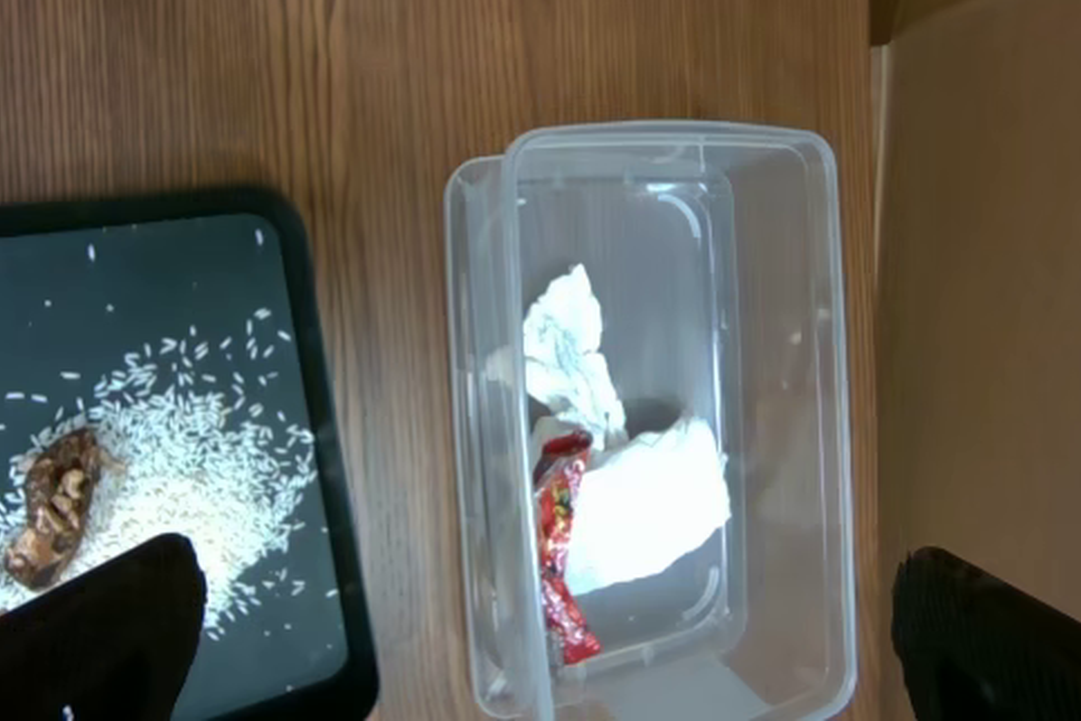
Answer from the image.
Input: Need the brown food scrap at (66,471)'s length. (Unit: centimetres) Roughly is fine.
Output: 7 centimeters
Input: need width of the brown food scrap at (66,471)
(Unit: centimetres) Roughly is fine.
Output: 3 centimeters
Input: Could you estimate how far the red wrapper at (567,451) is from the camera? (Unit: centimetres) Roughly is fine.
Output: 38 centimeters
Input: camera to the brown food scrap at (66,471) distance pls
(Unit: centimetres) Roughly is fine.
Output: 32 centimeters
